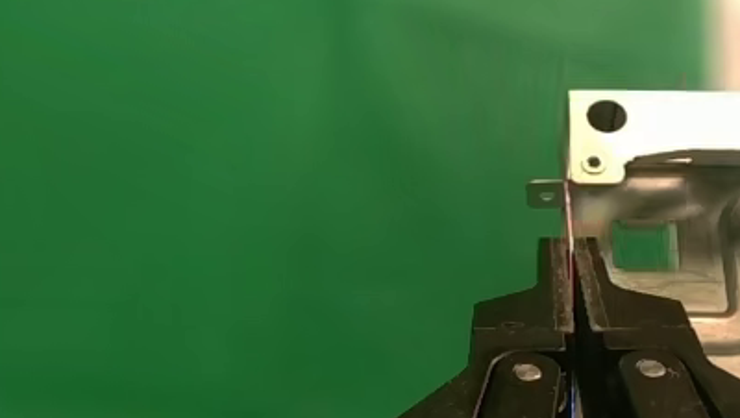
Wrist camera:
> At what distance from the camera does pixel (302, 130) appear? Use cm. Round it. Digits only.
41
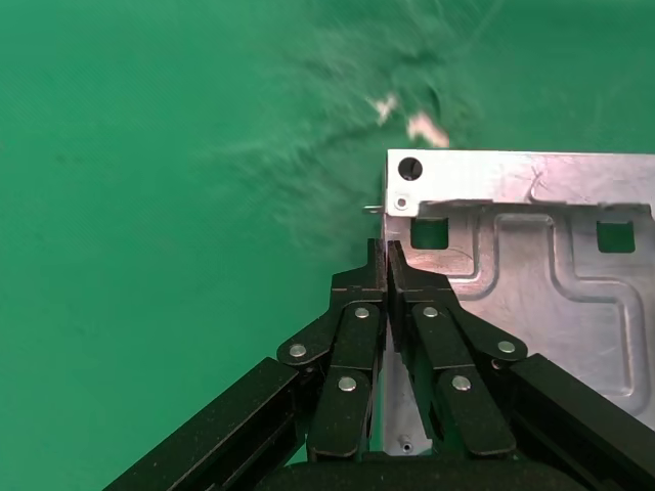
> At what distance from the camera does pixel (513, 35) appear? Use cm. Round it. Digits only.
18
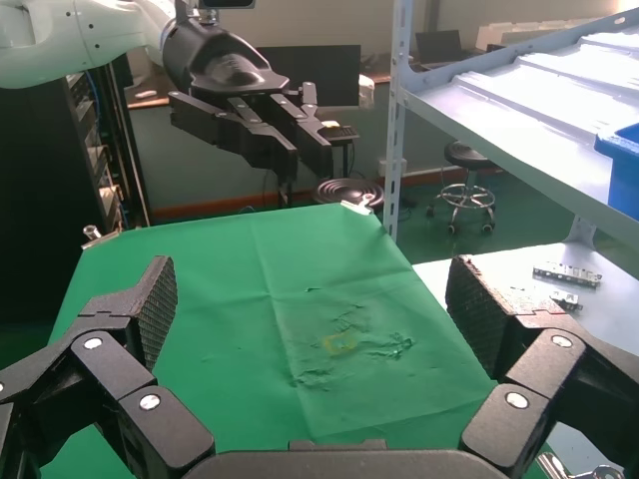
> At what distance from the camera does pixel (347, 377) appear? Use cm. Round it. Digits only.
54
